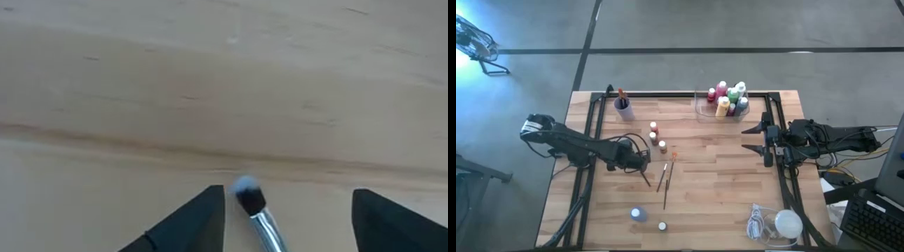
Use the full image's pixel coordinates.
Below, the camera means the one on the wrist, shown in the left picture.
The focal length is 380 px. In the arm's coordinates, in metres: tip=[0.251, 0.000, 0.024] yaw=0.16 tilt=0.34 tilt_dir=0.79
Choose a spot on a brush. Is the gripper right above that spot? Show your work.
Brush: at (273, 251)
Where the gripper would land: (266, 182)
Error right in the picture: about 0.001 m
Error up in the picture: about -0.024 m
Picture right, in the arm's axes = (cos(yaw), sin(yaw)) = (cos(0.16), sin(0.16)) = (0.987, 0.159)
Picture up, in the arm's axes = (-sin(yaw), cos(yaw)) = (-0.159, 0.987)
Move = error right * picture right + error up * picture up = 0.001 * (0.987, 0.159) + (-0.024) * (-0.159, 0.987) = (0.005, -0.024) m
New position = tip + move = (0.251, 0.000) + (0.005, -0.024) = (0.256, -0.024) m
Distance to move = sqrt(0.005^2 + (-0.024)^2) = 0.025 m
Lined up (within 0.02 m)? 0.025 >= 0.02, so no
